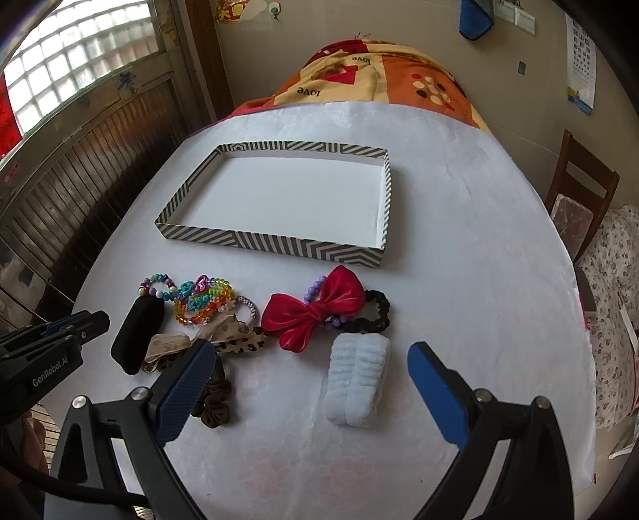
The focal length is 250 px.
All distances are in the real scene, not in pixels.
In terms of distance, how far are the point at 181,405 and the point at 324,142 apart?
1.395 ft

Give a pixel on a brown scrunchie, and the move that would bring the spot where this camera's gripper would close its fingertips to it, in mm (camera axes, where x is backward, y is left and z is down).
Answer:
(216,400), offset (-68, 88, 83)

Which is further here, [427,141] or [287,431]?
[427,141]

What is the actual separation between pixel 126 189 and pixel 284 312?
0.567m

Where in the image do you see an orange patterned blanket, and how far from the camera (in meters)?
(372, 76), 0.442 meters

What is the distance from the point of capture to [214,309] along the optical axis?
10.02 inches

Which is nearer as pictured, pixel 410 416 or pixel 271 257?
pixel 410 416

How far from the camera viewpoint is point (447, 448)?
0.537 ft

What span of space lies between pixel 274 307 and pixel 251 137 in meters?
0.388

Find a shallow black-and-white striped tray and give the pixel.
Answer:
(272, 244)

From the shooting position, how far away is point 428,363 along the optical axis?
89mm

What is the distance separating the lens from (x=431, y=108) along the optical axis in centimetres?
40.0

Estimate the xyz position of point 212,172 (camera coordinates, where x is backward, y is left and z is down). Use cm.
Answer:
(-42.4, 18.8, -19.7)

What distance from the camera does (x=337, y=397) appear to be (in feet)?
0.601

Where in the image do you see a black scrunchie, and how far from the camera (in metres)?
(378, 316), 0.247 metres

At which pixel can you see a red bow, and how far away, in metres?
[316,312], 0.225 metres

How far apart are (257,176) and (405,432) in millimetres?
430

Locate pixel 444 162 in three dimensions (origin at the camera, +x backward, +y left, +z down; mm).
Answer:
(-382, -261, -213)

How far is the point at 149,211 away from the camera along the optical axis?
1.276ft

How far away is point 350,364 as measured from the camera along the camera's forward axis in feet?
0.635

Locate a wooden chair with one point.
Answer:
(579, 200)

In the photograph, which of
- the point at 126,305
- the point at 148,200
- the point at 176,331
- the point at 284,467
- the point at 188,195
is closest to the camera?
the point at 284,467

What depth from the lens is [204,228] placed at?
292 mm
